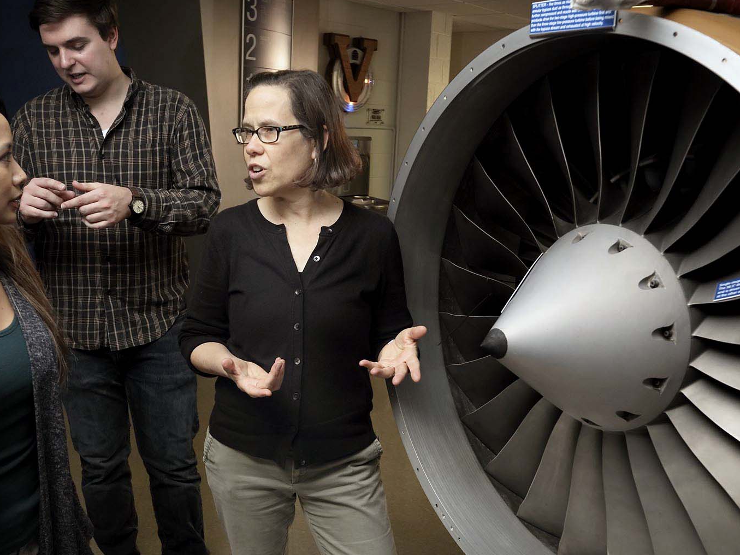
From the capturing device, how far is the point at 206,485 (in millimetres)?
3117

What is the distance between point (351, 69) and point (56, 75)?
3.57 m

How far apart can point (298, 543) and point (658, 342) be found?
5.82ft

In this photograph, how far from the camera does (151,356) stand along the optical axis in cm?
215

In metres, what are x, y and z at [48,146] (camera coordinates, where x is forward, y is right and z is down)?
(2.10, -0.87, -0.35)

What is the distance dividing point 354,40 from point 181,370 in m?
5.94

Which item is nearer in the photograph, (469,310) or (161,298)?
(469,310)

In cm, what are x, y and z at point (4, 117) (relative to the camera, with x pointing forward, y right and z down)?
(138, -65, -29)

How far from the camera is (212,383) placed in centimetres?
452

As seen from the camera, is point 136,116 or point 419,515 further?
point 419,515

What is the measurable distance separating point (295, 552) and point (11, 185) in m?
1.77

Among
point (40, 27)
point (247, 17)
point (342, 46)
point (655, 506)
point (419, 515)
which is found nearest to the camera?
point (655, 506)

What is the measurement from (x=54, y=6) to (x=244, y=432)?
1.24 metres

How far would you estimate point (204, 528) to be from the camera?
2697mm

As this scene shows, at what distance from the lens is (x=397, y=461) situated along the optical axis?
3.47 metres

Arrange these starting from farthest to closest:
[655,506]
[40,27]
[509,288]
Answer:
[40,27] → [509,288] → [655,506]

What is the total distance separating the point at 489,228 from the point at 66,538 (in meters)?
1.09

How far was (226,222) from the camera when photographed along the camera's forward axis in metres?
1.65

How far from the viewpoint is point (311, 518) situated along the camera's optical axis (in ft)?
5.38

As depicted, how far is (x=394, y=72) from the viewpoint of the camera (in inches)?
328

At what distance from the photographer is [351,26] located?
25.0ft

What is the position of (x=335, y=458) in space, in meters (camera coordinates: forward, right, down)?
(1.57, -0.07, 0.36)

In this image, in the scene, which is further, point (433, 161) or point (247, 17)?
point (247, 17)
